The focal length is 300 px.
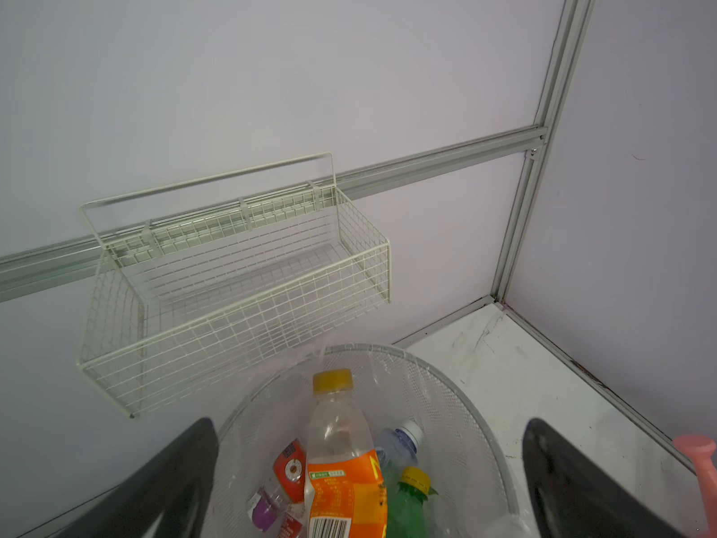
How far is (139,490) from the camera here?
0.226ft

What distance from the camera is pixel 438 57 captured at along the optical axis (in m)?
0.41

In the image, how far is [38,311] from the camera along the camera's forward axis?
35.3 centimetres

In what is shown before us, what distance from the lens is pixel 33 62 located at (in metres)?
0.26

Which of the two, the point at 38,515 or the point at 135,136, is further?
the point at 38,515

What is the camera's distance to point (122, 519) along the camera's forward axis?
2.48 inches

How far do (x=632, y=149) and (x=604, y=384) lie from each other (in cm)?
45.4

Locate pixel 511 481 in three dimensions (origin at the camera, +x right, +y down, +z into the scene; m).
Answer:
(0.124, 0.160, 0.241)

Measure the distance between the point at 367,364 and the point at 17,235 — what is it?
0.37 m

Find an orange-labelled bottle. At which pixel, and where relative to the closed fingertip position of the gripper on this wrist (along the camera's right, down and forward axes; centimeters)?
(346, 479), offset (-1.5, 14.0, 20.1)

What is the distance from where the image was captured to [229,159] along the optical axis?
0.35m

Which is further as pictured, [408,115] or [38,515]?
[38,515]

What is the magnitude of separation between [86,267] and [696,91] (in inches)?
30.52

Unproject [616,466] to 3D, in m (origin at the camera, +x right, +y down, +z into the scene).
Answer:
(0.426, 0.303, 0.482)

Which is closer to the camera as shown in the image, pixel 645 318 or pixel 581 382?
pixel 645 318

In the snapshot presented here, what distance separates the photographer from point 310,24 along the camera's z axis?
0.32 meters

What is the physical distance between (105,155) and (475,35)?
47.4 centimetres

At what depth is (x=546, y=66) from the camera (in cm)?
50.4
